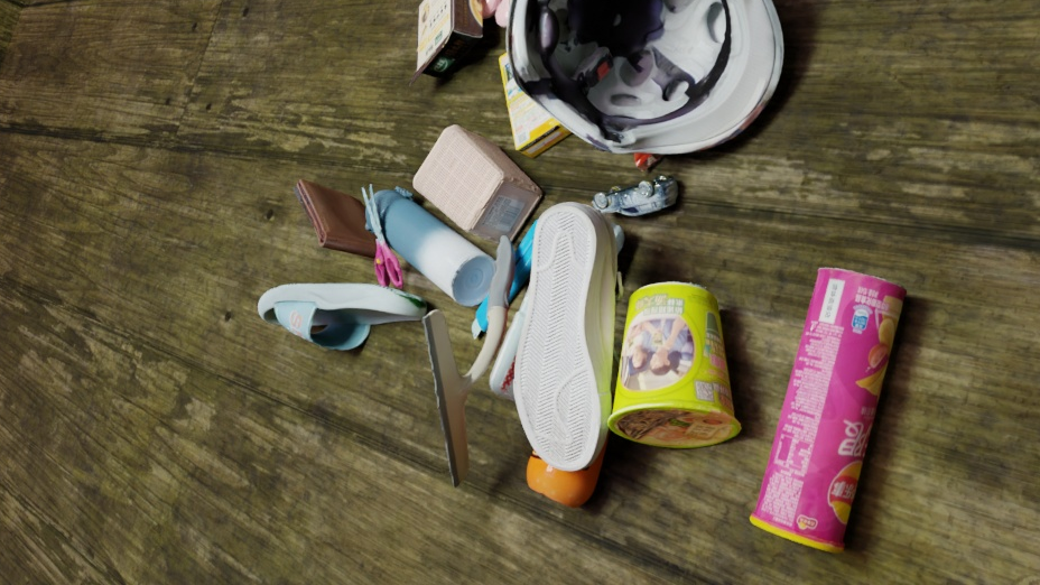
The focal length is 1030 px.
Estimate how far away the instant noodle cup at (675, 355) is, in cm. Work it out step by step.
Edges: (674, 281), (674, 447)
True span across the view ≈ 14.7 cm
Apparent span = 447 - 281 = 166 px
Distance from the camera = focal length × true span / apparent span = 1030 × 14.7 / 166 = 91.2 cm
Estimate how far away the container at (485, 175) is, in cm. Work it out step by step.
Edges: (428, 152), (526, 219)
True span across the view ≈ 13.5 cm
Apparent span = √((526 - 428)² + (219 - 152)²) = 119 px
Distance from the camera = focal length × true span / apparent span = 1030 × 13.5 / 119 = 116.8 cm
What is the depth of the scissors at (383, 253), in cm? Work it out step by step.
Edges: (363, 186), (398, 289)
True span across the view ≈ 12.9 cm
Apparent span = √((398 - 363)² + (289 - 186)²) = 109 px
Distance from the camera = focal length × true span / apparent span = 1030 × 12.9 / 109 = 121.9 cm
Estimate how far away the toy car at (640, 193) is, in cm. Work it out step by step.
Edges: (593, 206), (679, 184)
True span across the view ≈ 8.9 cm
Apparent span = √((679 - 593)² + (206 - 184)²) = 89 px
Distance from the camera = focal length × true span / apparent span = 1030 × 8.9 / 89 = 103.0 cm
